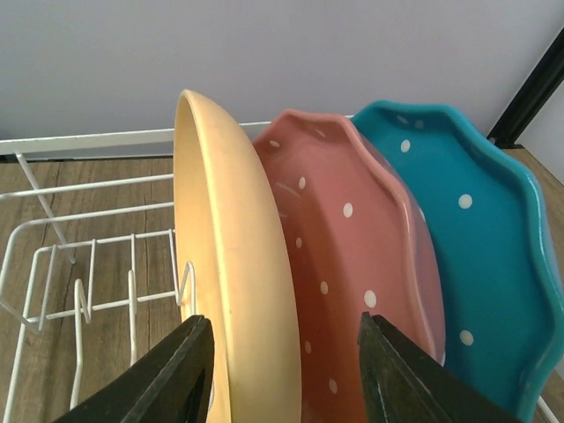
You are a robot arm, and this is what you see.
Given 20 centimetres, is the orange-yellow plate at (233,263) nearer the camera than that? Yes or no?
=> Yes.
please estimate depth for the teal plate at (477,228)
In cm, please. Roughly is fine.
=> 15
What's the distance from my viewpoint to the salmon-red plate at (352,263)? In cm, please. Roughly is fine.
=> 15
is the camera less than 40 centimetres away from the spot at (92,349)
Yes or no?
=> Yes.
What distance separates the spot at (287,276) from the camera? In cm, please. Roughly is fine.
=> 10
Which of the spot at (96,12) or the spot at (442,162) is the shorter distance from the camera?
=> spot at (442,162)
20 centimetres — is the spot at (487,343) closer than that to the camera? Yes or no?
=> Yes.
